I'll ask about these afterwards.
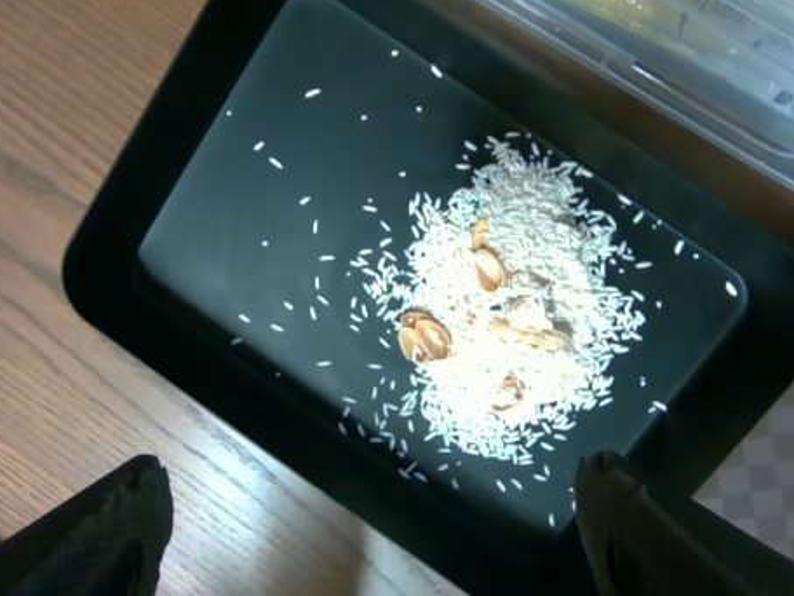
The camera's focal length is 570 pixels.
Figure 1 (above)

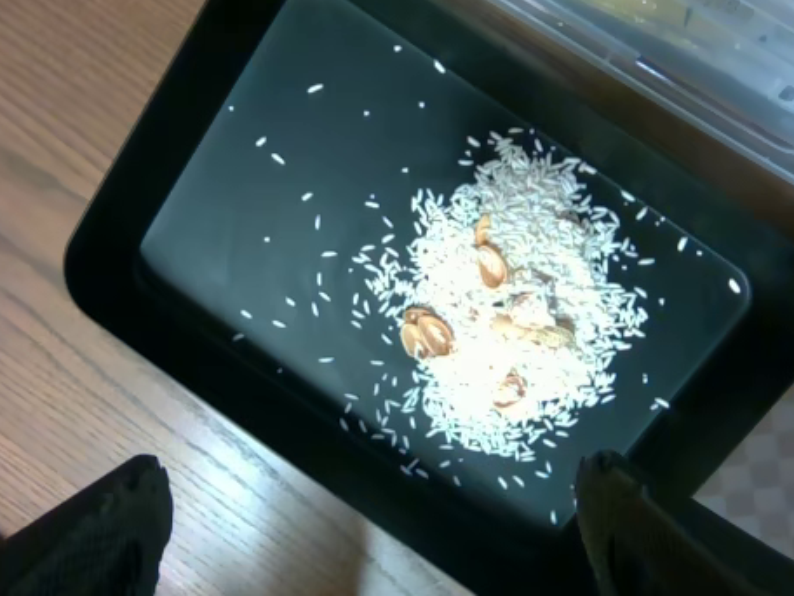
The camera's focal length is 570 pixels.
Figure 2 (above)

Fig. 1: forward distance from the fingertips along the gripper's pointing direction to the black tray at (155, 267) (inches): 7.3
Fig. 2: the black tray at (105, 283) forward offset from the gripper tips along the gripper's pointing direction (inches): 6.6
